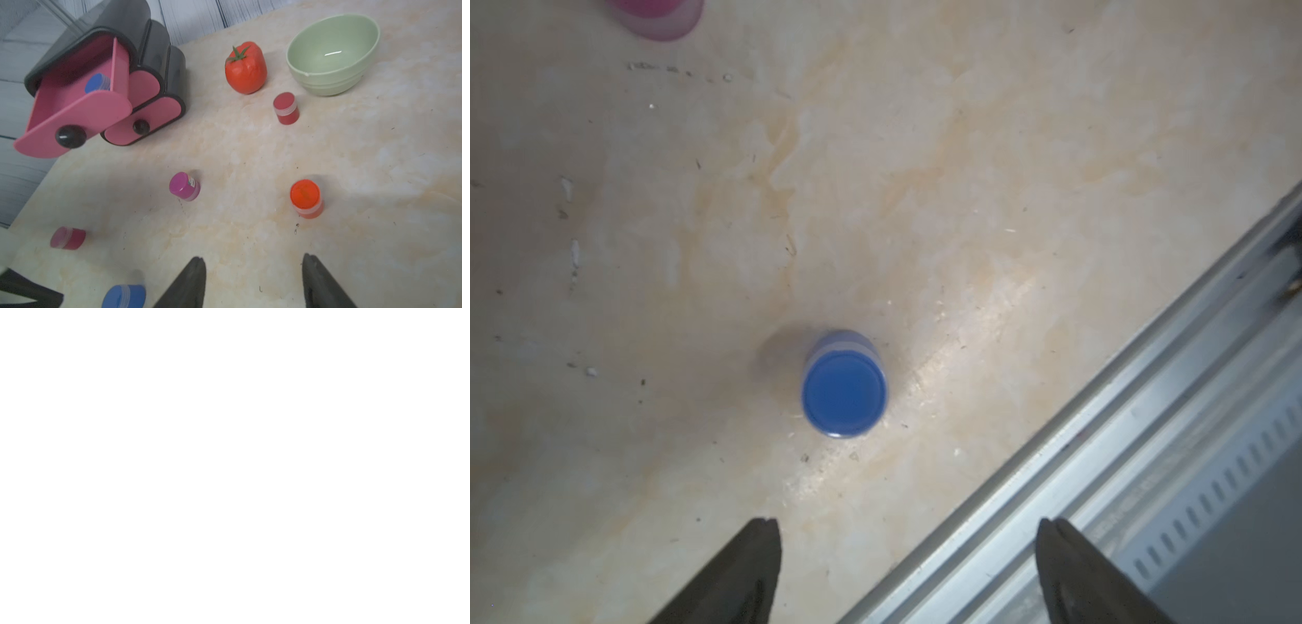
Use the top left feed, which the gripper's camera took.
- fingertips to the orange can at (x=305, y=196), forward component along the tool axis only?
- Close to 8.8 centimeters.
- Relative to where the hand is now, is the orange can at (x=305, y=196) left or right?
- Right!
